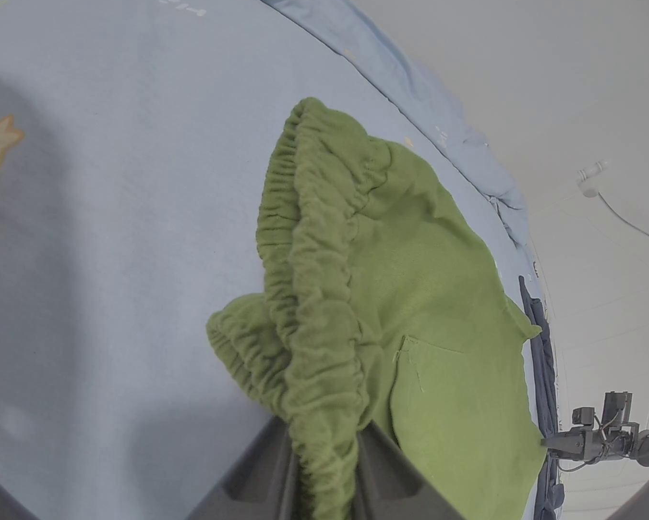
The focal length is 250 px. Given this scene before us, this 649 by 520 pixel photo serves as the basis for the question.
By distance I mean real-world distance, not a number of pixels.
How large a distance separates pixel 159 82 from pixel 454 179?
1.601 feet

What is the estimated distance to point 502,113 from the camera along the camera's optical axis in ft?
3.627

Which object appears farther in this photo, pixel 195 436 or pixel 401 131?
pixel 401 131

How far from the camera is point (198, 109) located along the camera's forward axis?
0.419ft

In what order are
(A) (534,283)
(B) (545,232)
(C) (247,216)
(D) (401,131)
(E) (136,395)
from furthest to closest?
(B) (545,232) > (A) (534,283) > (D) (401,131) > (C) (247,216) > (E) (136,395)

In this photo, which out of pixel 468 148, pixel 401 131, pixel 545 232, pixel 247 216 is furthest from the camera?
pixel 545 232

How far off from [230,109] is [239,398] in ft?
0.548

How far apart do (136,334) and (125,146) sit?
88 mm

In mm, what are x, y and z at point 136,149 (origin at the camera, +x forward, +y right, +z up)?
(96, -89, 54)

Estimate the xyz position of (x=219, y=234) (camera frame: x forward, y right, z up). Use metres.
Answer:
(0.109, -0.048, 0.012)

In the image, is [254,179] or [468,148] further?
[468,148]

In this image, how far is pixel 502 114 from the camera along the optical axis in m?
1.110

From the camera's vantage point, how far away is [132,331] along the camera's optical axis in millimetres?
72

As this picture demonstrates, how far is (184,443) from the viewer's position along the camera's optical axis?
0.067 metres

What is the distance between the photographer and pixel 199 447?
0.227ft

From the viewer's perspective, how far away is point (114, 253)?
7.7 centimetres

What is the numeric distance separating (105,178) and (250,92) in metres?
0.128

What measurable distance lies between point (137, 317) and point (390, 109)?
17.32 inches

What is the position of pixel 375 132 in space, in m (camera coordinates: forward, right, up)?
(0.274, 0.060, 0.151)

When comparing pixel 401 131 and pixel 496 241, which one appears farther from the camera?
pixel 496 241

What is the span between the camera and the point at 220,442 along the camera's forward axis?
0.075 m

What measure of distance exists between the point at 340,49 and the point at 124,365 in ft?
1.577

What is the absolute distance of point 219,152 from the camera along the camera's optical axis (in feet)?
0.414
